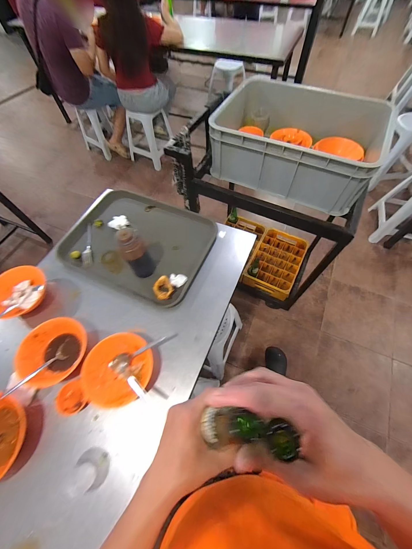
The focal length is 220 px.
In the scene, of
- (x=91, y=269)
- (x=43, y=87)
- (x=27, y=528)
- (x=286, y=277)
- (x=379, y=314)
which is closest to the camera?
(x=27, y=528)

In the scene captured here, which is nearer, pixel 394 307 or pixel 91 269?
pixel 91 269

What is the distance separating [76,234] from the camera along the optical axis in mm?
746

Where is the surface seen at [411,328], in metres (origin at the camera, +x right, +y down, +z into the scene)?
(1.333, 0.352, 1.405)

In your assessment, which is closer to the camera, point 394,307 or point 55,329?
point 55,329

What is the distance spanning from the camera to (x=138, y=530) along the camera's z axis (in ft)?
0.774

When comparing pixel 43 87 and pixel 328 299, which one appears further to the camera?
pixel 43 87

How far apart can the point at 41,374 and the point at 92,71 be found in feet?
8.067

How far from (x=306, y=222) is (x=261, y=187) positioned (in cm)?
20.3

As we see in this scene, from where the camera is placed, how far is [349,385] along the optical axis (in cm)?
126.4

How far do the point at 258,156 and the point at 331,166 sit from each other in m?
0.219

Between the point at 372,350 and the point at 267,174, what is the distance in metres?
1.301

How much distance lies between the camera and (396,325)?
4.649 feet

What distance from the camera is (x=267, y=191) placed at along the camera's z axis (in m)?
0.784

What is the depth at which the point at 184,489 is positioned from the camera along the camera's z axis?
0.252 meters

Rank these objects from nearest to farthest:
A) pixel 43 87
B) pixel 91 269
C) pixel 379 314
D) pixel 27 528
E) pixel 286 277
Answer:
pixel 27 528 → pixel 91 269 → pixel 286 277 → pixel 379 314 → pixel 43 87

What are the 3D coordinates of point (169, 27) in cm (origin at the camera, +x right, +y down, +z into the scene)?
(-28.4, -190.8, 167.5)

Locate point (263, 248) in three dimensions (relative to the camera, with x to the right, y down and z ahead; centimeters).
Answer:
(37.9, -17.5, 143.6)

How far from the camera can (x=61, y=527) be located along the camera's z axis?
41.3cm

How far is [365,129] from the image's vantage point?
0.789 meters

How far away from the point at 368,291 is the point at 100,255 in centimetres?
168.8

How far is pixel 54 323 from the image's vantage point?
0.555 metres

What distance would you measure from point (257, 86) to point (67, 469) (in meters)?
1.277
